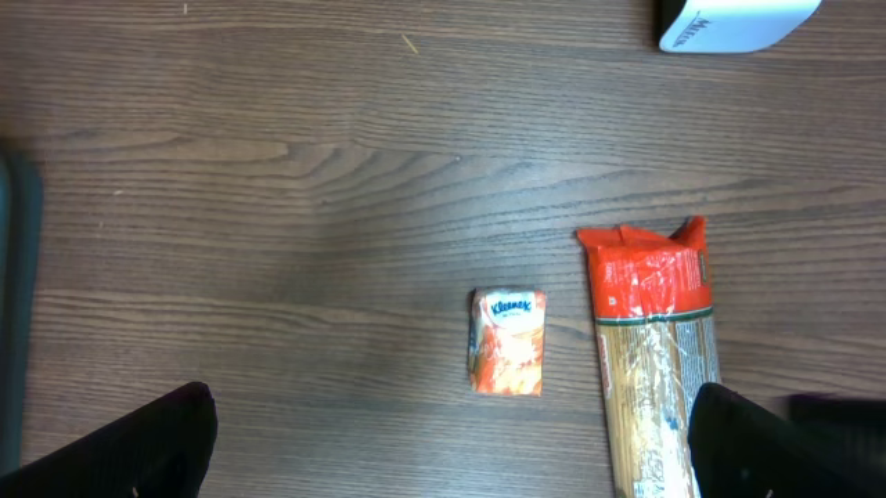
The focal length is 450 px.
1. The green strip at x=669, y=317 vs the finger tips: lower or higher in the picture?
higher
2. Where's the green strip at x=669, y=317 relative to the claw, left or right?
right
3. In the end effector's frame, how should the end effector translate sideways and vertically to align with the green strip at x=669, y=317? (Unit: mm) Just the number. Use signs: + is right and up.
160, -111
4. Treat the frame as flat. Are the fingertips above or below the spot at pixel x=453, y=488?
above
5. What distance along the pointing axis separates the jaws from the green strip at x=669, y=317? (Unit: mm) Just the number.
196
